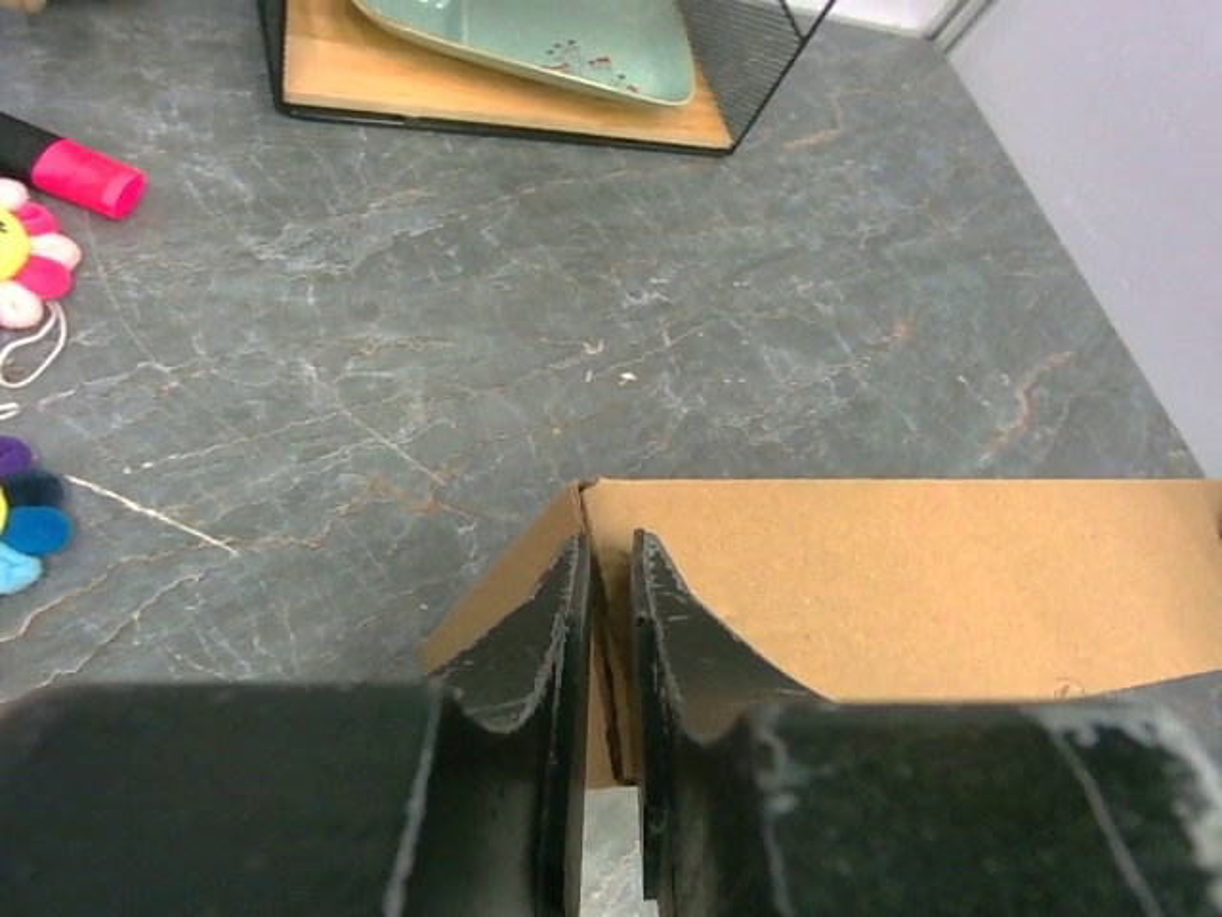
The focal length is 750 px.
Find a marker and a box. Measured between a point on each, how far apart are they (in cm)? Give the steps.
Marker: at (52, 163), depth ≈ 31.3 cm
Box: at (884, 591), depth ≈ 17.1 cm
Difference in the image plane ≈ 33.9 cm
Depth difference = 31.3 - 17.1 = 14.2 cm
Distance = √(difference in the image plane² + depth difference²) = √(33.9² + 14.2²) = 36.8 cm
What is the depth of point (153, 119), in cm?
35.9
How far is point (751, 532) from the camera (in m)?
0.165
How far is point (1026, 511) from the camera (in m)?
0.206
